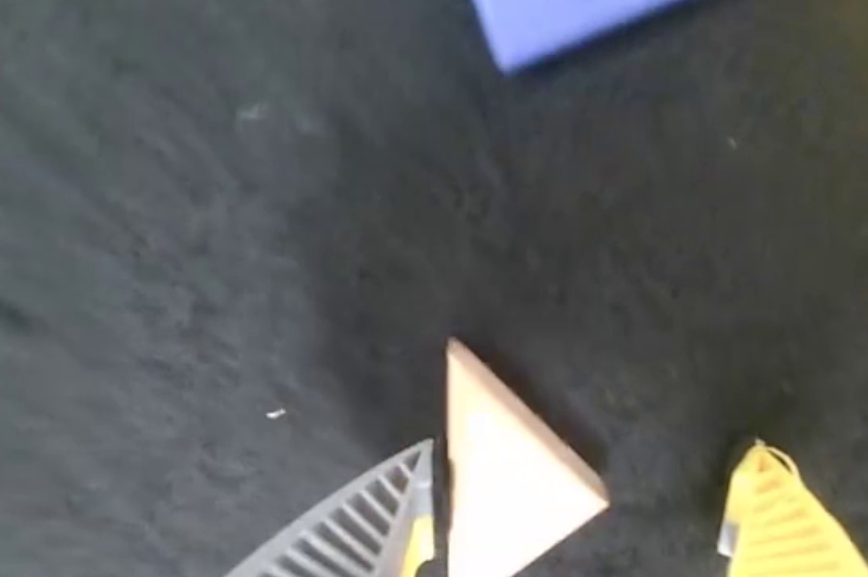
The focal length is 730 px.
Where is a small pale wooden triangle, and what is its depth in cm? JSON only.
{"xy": [517, 484], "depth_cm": 11.1}
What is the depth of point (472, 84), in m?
0.10
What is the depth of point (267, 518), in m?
0.12
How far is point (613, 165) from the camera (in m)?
0.10
